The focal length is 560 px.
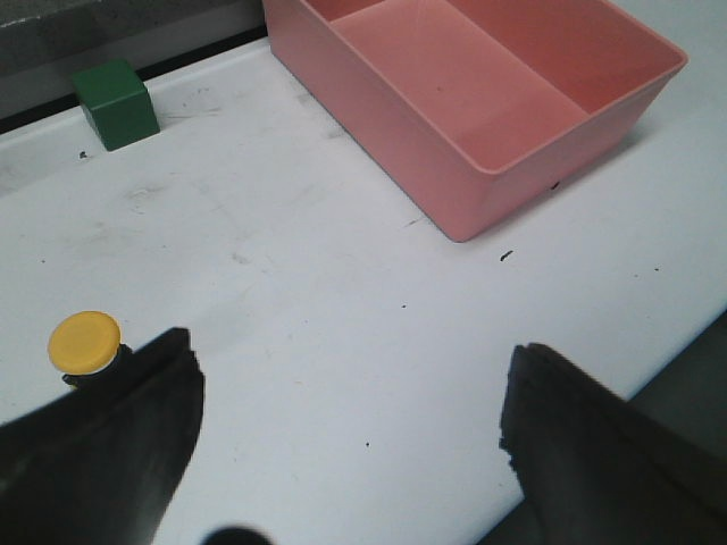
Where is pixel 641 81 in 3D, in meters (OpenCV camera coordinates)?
(0.248, -0.149, 0.504)

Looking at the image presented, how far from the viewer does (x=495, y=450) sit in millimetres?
375

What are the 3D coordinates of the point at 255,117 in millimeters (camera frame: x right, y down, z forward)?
(-102, -121, 521)

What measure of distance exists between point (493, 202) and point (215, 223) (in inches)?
8.76

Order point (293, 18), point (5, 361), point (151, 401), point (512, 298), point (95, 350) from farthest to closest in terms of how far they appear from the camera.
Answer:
point (293, 18) > point (512, 298) > point (5, 361) > point (95, 350) > point (151, 401)

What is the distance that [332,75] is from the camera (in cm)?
48.1

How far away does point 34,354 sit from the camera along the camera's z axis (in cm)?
38.5

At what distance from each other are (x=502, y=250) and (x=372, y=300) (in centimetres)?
12.1

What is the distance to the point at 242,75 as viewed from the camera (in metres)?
0.549

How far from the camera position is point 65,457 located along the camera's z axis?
6.9cm

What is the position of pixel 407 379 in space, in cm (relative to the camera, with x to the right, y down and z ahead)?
(3.1, 9.4, 39.7)

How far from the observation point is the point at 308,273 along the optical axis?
43.7 centimetres

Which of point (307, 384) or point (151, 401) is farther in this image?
point (307, 384)

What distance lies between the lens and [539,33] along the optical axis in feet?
1.859

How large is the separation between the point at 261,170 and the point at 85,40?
0.584ft

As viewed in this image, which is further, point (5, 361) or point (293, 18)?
point (293, 18)

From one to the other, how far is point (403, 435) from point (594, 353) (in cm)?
16.0

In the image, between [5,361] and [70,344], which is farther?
[5,361]

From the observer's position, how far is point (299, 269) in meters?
0.439

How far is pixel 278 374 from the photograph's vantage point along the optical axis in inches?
15.40

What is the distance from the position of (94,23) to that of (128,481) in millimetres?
472

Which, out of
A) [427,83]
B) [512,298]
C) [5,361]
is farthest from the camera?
[427,83]

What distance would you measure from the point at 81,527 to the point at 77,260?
1.302 feet
